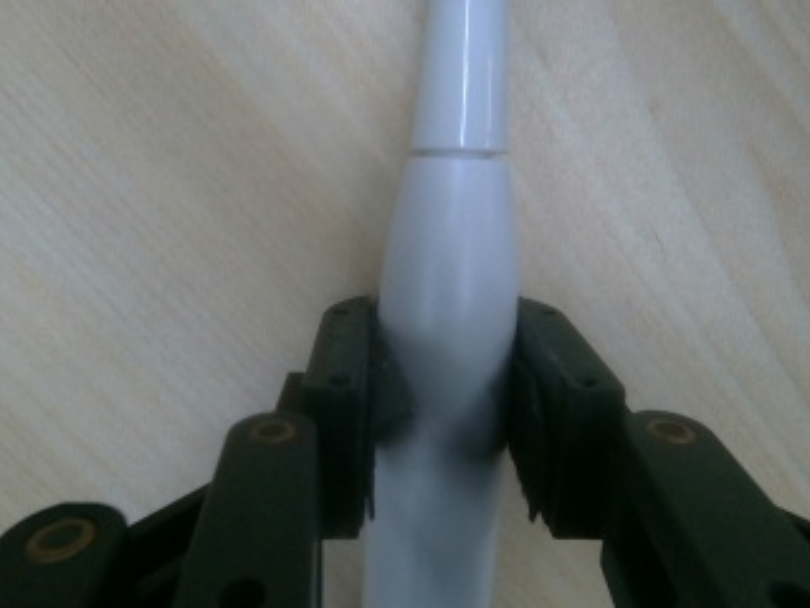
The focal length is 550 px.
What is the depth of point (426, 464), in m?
0.086
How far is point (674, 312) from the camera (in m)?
0.112
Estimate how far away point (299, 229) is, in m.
0.108
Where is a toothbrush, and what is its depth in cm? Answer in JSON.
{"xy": [449, 285], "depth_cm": 8.1}
